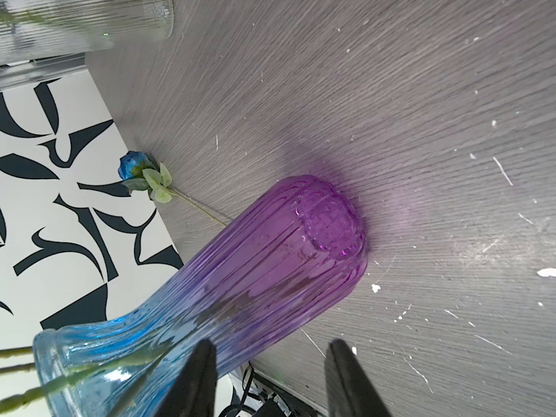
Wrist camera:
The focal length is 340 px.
left or right the vase at <286, 261>: right
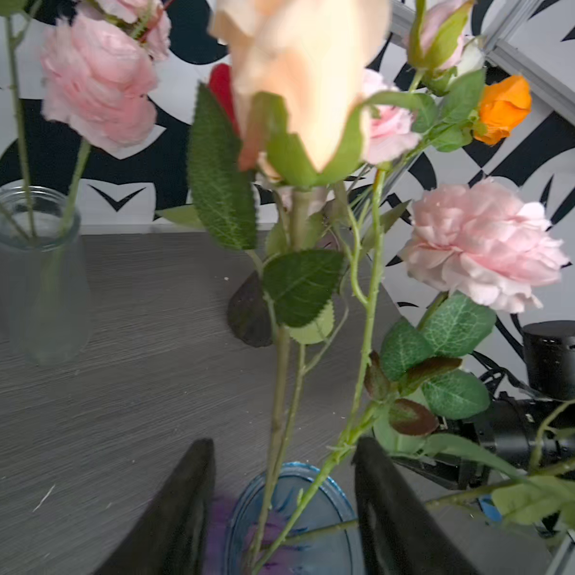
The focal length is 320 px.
left or right the large leaf at <220, 186>: left
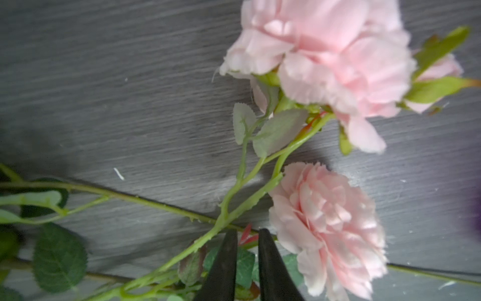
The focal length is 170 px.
left or right the large leaf at <59, 252>: left
